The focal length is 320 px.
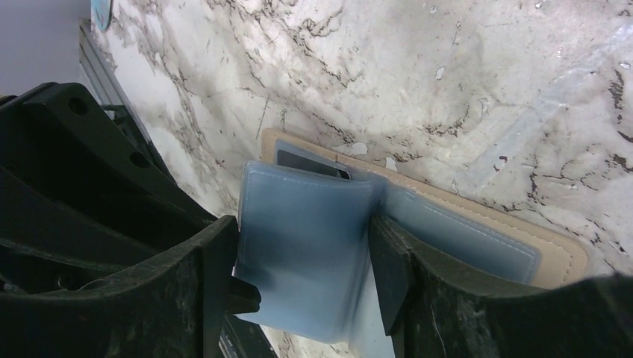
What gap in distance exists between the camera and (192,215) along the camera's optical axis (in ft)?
0.501

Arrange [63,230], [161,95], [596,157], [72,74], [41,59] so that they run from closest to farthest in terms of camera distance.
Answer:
[596,157] < [63,230] < [161,95] < [41,59] < [72,74]

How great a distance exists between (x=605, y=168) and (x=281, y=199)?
108 millimetres

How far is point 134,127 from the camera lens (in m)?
0.376

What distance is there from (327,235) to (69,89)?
0.407ft

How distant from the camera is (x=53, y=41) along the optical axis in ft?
1.573

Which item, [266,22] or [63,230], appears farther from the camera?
[266,22]

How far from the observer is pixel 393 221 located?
132mm

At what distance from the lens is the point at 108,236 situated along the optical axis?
4.94 inches

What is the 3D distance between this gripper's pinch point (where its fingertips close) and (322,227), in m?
0.015

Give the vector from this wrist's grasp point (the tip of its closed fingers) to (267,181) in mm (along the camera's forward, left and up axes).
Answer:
(-17, 14, 18)

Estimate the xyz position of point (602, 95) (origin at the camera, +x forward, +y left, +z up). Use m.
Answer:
(0.092, -0.082, 0.025)

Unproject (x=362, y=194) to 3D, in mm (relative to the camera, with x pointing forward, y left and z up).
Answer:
(132, -18, -5)

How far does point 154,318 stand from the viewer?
0.071m

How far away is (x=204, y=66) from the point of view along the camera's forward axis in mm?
248

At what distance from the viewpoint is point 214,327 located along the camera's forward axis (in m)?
0.113

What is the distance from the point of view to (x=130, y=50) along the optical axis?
0.355 meters

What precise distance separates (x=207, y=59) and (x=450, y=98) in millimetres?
190

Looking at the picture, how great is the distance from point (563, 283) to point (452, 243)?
1.43 inches

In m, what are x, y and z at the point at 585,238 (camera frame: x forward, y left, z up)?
(0.100, -0.083, -0.018)

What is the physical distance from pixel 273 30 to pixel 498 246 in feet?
0.524

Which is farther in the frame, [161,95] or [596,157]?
[161,95]

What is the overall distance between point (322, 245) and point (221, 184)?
143 millimetres

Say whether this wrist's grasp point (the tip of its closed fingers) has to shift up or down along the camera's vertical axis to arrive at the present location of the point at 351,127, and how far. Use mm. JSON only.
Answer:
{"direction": "up", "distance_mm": 45}

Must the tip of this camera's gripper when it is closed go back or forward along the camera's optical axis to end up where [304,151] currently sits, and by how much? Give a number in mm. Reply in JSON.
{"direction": "forward", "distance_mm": 34}

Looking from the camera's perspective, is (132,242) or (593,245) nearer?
(593,245)

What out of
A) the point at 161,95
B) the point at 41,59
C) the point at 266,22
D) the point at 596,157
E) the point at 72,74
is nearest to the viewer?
the point at 596,157
